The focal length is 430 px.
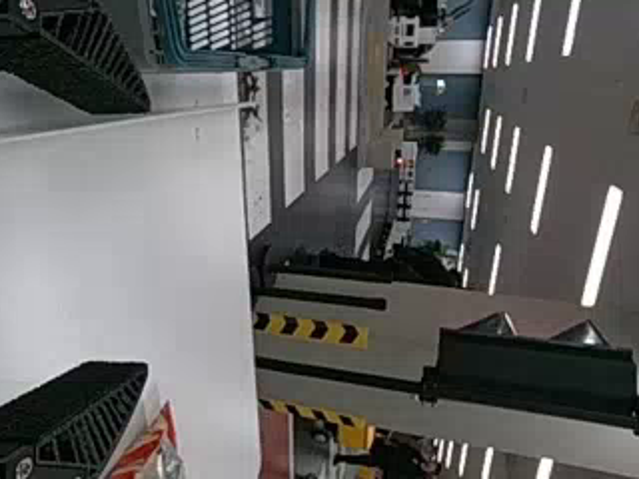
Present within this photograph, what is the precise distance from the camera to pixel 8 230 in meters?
0.323

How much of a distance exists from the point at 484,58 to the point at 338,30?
10.916 m

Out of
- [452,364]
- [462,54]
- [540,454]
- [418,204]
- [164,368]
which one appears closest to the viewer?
[164,368]

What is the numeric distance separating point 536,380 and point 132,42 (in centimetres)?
188.1

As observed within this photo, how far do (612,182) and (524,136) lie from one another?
13.037 ft

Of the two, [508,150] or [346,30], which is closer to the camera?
[346,30]

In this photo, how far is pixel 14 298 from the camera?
13.14 inches

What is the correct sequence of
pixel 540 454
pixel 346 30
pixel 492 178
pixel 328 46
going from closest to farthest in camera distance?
pixel 540 454 → pixel 328 46 → pixel 346 30 → pixel 492 178

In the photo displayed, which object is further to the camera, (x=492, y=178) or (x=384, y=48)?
(x=492, y=178)

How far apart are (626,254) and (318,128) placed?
2.847 metres

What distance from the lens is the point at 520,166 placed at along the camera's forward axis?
7.671 m

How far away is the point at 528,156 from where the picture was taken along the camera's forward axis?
708.8 centimetres

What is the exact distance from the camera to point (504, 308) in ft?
9.620

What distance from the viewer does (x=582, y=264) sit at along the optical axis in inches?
173.34

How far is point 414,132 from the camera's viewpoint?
1448.7cm

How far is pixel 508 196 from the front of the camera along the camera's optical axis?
838.0cm

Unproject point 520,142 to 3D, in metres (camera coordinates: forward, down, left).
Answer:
(7.854, -1.754, -3.624)

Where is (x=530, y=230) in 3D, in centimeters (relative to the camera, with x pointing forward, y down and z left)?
(651.3, -13.5, -314.9)

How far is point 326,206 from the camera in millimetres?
4888

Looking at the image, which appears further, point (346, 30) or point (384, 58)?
point (384, 58)

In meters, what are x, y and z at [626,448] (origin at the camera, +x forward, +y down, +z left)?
(2.434, 1.168, -1.711)

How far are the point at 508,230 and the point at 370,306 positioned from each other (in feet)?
21.079

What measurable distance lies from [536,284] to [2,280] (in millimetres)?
6456
